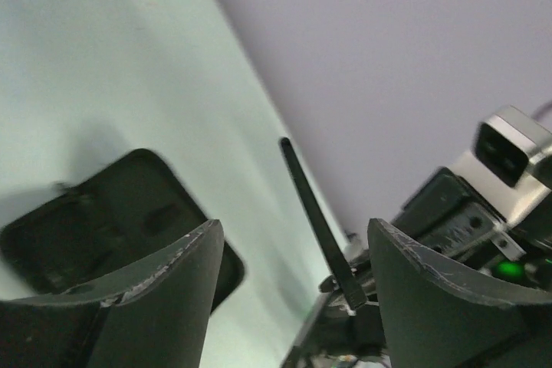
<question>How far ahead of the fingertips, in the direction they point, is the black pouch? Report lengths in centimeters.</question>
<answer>12.6</answer>
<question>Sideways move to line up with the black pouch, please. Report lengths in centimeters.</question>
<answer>left 20.2</answer>
